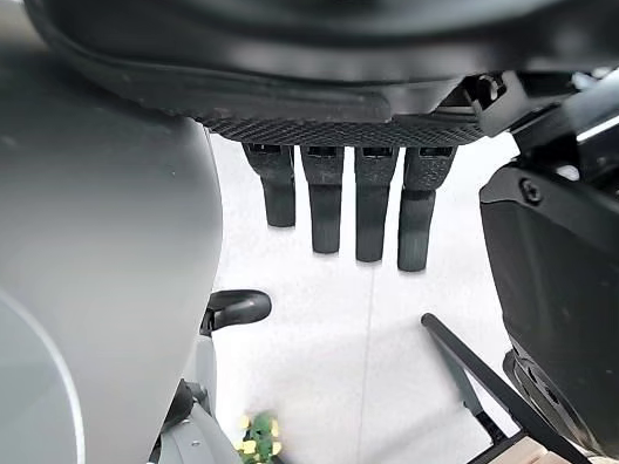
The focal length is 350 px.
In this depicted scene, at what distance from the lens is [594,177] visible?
61 mm

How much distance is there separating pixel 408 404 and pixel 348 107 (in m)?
0.842

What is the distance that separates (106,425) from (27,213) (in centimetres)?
5.4

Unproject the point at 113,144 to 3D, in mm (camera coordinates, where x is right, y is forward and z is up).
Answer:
(-46, 90, 20)

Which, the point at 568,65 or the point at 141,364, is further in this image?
the point at 141,364

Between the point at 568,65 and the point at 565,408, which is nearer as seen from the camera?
the point at 568,65

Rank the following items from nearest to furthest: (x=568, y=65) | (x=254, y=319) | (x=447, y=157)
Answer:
(x=568, y=65) < (x=447, y=157) < (x=254, y=319)

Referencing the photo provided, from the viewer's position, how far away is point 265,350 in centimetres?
66.6

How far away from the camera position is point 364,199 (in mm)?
151

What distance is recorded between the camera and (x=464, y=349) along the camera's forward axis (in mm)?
624

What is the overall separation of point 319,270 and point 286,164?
21.46 inches

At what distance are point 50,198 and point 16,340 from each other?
2.9 centimetres

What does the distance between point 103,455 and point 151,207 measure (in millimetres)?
64

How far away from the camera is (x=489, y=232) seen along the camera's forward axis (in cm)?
8.8

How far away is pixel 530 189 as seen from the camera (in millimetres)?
65

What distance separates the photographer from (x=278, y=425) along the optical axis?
703 millimetres

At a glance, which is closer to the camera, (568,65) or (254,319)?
(568,65)

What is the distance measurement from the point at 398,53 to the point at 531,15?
17 millimetres

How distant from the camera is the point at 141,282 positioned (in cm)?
9.5

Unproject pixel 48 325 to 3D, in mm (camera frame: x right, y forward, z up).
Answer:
(-55, 80, -20)

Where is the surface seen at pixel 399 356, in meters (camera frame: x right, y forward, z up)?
(0.190, 0.730, -0.265)

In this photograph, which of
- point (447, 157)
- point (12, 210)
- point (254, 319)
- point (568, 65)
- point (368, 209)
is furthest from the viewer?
point (254, 319)

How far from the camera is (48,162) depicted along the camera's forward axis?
0.080 meters
